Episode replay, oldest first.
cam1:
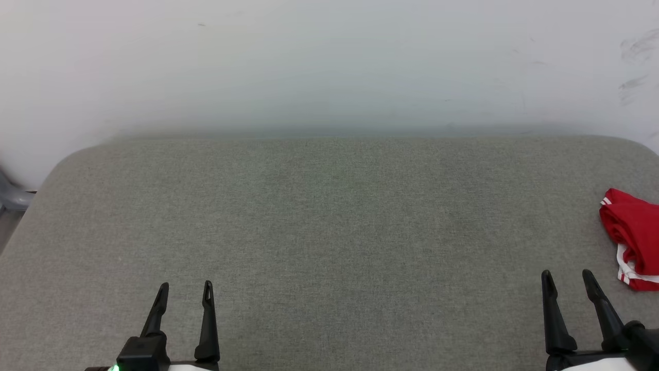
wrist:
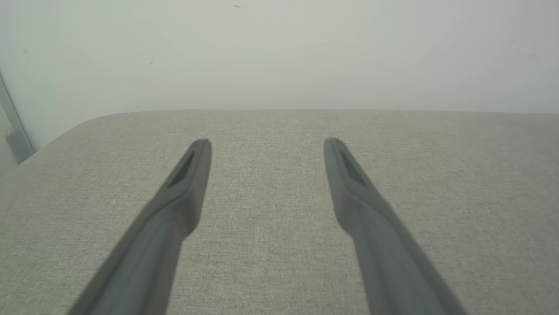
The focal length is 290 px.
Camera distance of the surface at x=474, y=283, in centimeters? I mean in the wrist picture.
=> Roughly 23.0 centimeters.
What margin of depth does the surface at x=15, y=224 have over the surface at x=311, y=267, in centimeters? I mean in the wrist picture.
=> Roughly 4.6 centimeters.
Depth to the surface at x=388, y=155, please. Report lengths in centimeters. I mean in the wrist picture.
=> Looks like 36.6 centimeters.
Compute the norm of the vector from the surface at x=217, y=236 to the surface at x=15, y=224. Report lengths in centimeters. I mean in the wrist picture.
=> It comes to 21.5 centimeters.
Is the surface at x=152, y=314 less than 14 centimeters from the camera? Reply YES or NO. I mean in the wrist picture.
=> YES.
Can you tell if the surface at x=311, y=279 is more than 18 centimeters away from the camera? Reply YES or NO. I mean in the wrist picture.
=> YES.
